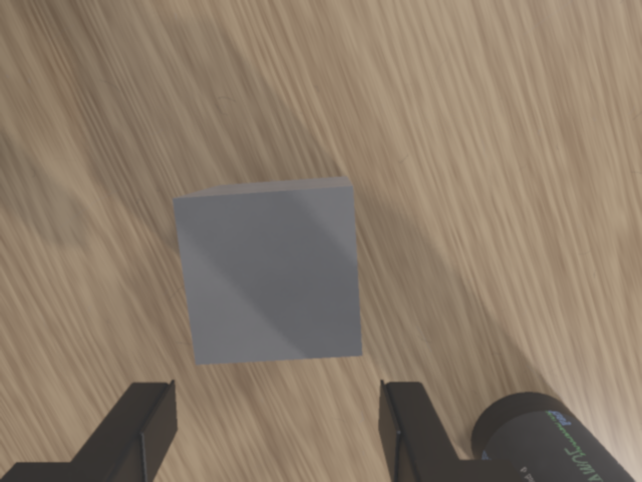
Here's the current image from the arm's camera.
- For this image, determine the depth of the point at column 203, row 73. Reply in plain English.
- The depth is 170 mm.
- Depth check: which is nearer the camera, the cube at column 271, row 270 or the point at column 59, row 151? Reply in plain English.
- Should be the cube at column 271, row 270.
- between the point at column 518, row 26 and the point at column 269, row 403 which is further from camera
Reply in plain English.
- The point at column 269, row 403 is further.
- Depth-wise, the point at column 495, row 41 or the point at column 537, row 358: which comes first? Reply in plain English.
- The point at column 495, row 41 is the nearer one.
- Please report the distance between the lens and the point at column 81, row 212. Reply in plain English.
- Looks like 183 mm.
